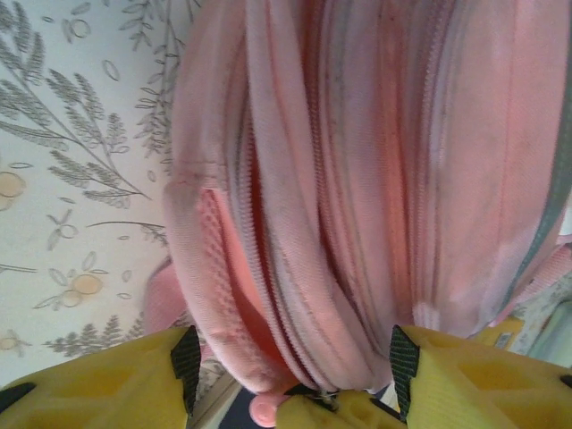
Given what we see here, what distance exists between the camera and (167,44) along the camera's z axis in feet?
0.475

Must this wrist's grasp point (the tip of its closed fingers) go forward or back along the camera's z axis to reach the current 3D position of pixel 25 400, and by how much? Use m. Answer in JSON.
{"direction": "back", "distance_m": 0.035}

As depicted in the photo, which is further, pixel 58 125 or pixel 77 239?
pixel 77 239

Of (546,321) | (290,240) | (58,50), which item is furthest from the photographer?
(546,321)

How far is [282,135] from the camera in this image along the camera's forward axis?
0.102m

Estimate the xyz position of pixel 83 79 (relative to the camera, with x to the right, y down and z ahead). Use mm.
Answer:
(-81, -54, 136)

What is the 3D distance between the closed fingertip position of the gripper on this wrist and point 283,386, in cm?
6.4

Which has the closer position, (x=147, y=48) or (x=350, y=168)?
(x=350, y=168)

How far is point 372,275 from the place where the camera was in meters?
0.121

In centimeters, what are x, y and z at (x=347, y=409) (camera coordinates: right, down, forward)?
(2.4, 7.9, 14.1)

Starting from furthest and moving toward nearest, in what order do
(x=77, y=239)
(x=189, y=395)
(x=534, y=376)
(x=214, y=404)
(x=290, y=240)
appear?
(x=214, y=404)
(x=77, y=239)
(x=290, y=240)
(x=189, y=395)
(x=534, y=376)

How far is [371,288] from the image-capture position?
0.122 meters

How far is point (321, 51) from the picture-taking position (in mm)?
104

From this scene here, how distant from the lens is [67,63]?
0.131 m

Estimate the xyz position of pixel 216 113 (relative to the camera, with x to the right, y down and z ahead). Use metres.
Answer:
(-0.023, -0.033, 0.112)

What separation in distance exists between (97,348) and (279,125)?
0.541 ft

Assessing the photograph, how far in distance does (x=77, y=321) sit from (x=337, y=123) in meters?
0.162

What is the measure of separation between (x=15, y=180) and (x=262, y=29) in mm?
117

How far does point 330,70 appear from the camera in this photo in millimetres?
104

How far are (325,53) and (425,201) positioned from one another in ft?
0.184

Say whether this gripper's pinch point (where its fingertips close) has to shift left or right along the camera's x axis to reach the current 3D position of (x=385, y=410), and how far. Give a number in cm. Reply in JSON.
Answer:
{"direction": "right", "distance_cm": 4.1}

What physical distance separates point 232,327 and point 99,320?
9.2 centimetres

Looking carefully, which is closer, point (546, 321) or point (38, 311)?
point (38, 311)

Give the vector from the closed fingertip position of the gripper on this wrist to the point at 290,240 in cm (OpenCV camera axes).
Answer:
(-0.1, -2.6, 1.5)

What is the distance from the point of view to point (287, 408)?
0.140 m

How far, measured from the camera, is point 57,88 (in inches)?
5.25
